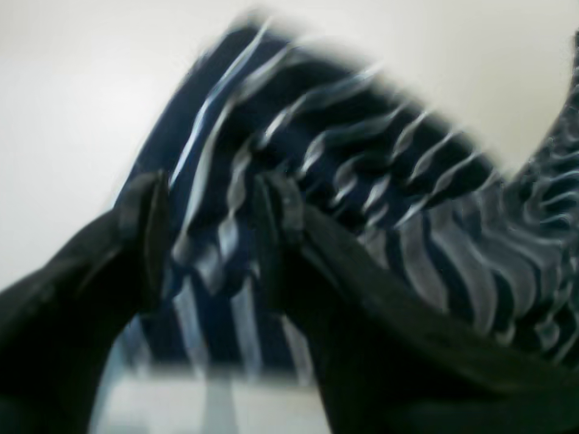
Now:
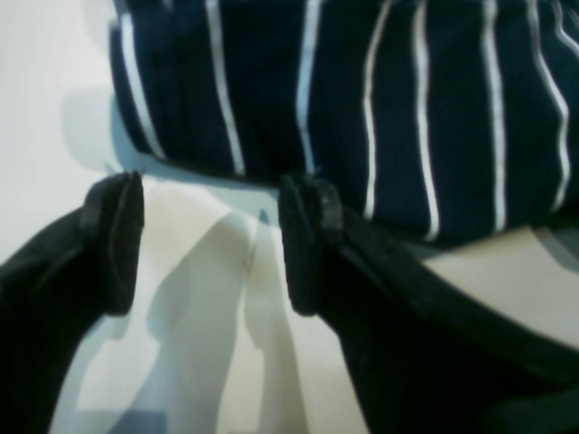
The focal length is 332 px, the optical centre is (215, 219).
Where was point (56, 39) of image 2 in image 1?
hidden
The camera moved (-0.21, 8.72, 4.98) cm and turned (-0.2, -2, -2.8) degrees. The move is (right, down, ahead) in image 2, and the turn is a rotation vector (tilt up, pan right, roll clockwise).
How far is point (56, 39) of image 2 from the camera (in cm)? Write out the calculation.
Same point in image 1: hidden, so can't triangulate
Depth by eye: about 12.9 cm
